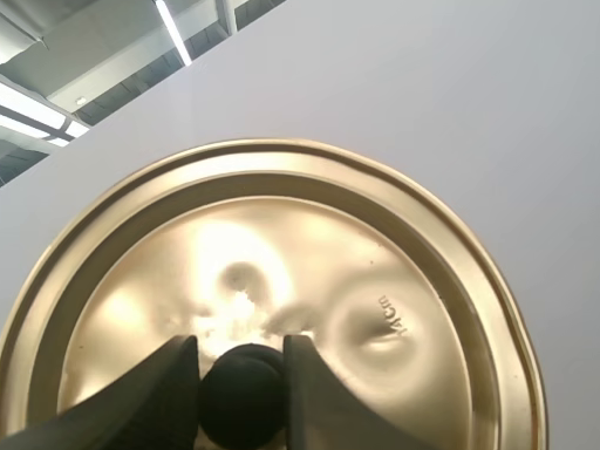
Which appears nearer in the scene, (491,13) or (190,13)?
(491,13)

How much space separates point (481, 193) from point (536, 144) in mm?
58

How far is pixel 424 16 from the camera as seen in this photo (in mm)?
379

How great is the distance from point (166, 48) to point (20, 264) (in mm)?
1591

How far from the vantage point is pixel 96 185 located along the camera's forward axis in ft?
1.128

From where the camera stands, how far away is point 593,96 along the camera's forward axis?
0.361m

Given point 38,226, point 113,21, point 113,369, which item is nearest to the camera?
point 113,369

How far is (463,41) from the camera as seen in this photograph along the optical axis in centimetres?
37.2

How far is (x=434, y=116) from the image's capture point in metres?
0.359

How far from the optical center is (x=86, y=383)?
5.80 inches

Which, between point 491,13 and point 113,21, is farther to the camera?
point 113,21

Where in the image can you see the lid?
[400,314]

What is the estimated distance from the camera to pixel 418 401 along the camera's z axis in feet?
0.463

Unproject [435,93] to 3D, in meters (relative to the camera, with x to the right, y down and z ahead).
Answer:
(0.106, -0.104, 0.363)

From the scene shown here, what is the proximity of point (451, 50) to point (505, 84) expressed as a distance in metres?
0.050

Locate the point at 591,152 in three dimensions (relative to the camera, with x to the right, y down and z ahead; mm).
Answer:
(223, -55, 353)

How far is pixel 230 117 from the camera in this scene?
1.177ft

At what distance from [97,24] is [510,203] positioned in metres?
1.610
